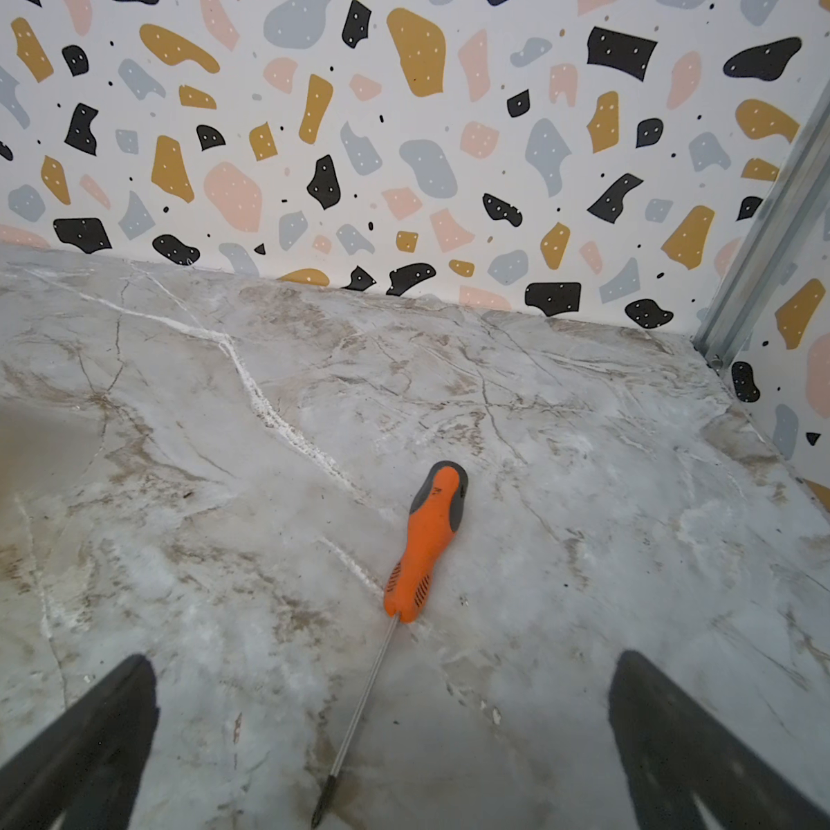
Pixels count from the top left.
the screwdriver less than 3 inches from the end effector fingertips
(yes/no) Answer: no
